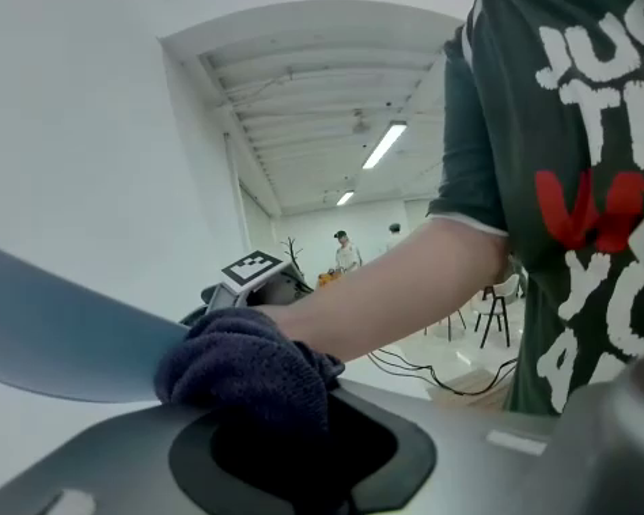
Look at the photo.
I'm wondering how far the surface at column 182, row 135 is from the surface at column 234, row 192. [cm] 87.5
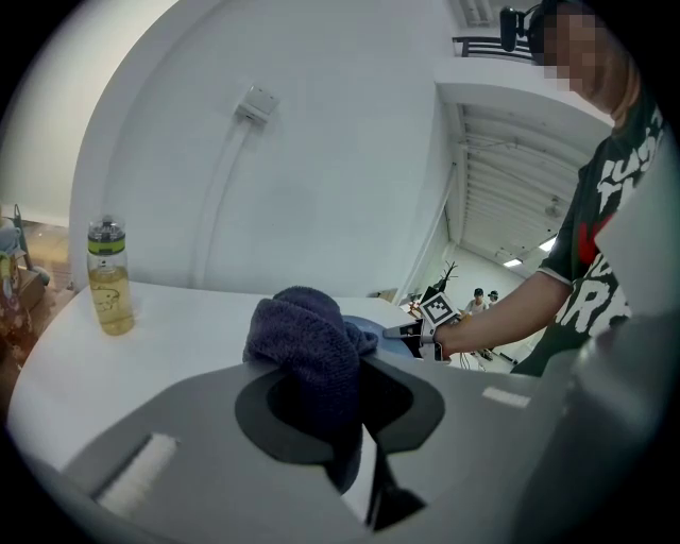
I'm wondering how far the surface at column 401, row 222 is from the surface at column 301, row 197. [cm] 84.2
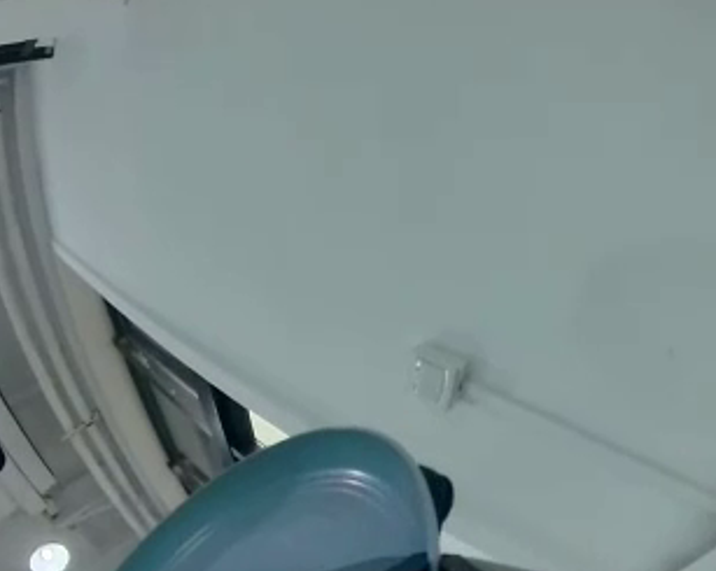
I'm wondering how far the surface at column 684, row 313 is from the surface at column 215, row 164. [cm] 87.3
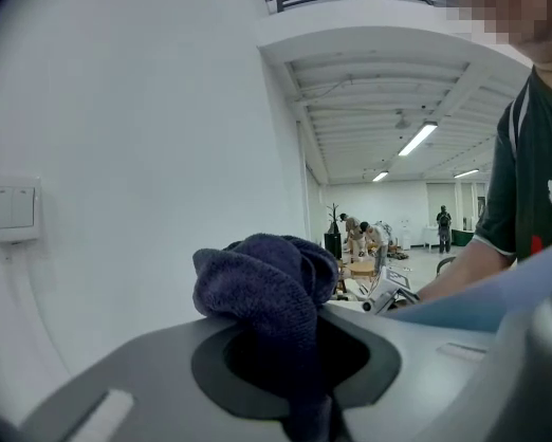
I'm wondering how far the surface at column 260, row 150 is from the surface at column 417, row 98. [cm] 219.7
